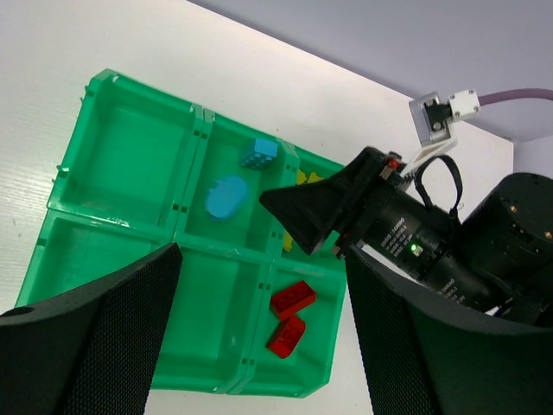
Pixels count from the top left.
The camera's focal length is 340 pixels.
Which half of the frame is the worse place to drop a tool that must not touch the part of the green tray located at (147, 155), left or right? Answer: Left
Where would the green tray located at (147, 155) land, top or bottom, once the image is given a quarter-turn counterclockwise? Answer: Bottom
